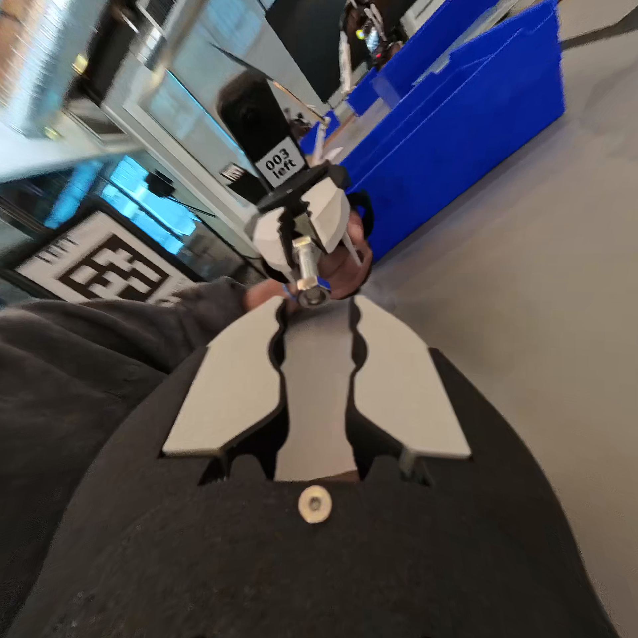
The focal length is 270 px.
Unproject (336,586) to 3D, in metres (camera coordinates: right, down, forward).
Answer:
(0.003, 0.040, 0.040)

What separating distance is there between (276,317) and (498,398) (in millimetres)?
154

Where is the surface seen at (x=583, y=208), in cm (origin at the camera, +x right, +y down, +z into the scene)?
(20.7, -8.6, 20.9)

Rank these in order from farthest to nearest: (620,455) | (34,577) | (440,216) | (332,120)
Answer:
(332,120), (440,216), (34,577), (620,455)

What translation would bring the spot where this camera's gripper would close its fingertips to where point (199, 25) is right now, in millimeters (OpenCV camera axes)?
(-1648, -4038, 3551)

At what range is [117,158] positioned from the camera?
155.30 inches

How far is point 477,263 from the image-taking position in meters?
0.252

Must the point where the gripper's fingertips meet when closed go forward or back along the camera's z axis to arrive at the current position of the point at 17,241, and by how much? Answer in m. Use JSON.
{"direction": "forward", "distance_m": 3.005}

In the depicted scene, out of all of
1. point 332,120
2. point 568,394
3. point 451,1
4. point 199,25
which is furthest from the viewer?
point 199,25

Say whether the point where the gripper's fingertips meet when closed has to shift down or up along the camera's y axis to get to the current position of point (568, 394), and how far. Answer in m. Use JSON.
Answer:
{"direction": "down", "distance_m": 0.051}

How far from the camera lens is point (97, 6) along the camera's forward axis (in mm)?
2307

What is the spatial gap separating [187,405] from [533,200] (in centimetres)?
32.4

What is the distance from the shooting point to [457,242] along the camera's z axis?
0.289 metres

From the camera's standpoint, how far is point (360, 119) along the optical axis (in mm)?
1304

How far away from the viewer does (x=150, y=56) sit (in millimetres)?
3319

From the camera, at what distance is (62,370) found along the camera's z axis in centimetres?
32.1

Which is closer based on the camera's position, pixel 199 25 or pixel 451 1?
pixel 451 1

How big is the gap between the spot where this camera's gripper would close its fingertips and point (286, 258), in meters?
0.033

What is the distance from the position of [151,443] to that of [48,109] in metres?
4.280

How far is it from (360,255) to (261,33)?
5.305 meters

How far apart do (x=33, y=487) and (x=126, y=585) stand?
0.313m

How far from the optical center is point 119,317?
0.399 metres

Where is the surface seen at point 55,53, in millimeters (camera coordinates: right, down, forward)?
(-2287, -2310, 2325)

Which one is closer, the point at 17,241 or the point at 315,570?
the point at 315,570

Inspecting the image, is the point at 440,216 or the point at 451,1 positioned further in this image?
the point at 451,1

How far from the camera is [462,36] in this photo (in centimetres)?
60.3

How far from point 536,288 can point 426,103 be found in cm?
40.4
